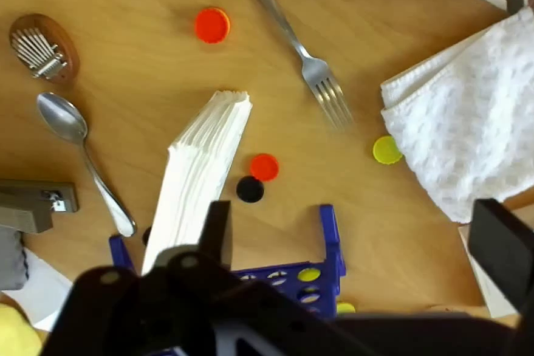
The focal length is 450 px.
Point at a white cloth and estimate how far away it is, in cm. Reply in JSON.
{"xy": [487, 127], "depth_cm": 41.6}
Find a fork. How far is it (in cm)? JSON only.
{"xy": [328, 95], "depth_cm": 45.4}
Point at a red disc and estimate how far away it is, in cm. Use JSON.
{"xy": [263, 162], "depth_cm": 49.3}
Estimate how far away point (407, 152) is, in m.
0.444
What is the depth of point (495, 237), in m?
0.142
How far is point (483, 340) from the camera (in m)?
0.089
